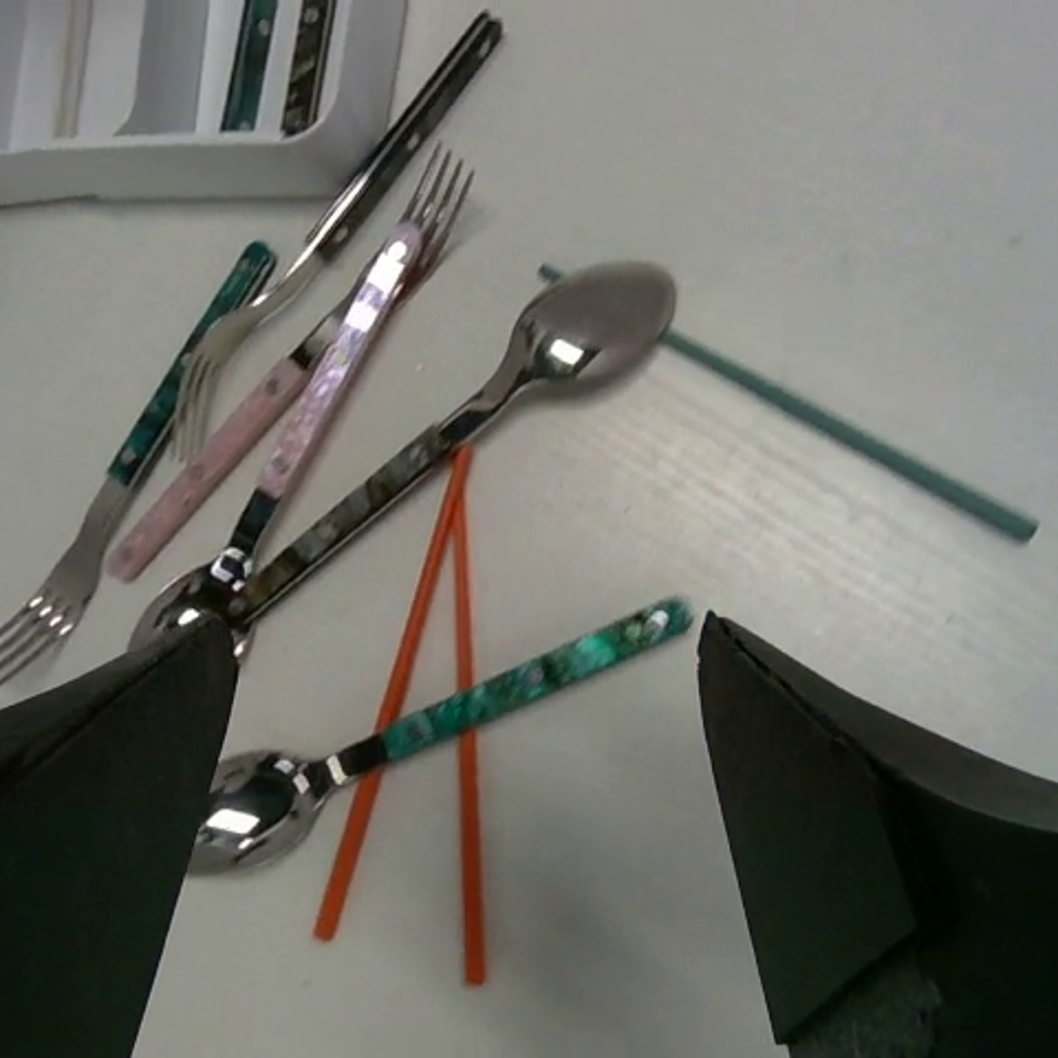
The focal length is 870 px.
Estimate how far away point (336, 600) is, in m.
0.330
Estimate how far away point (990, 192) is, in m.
0.284
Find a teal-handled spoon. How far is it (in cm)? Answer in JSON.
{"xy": [267, 792], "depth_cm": 31.0}
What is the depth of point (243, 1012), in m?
0.320
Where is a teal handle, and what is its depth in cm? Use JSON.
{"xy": [620, 640], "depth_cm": 28.9}
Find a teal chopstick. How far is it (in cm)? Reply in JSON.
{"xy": [909, 468], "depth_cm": 28.0}
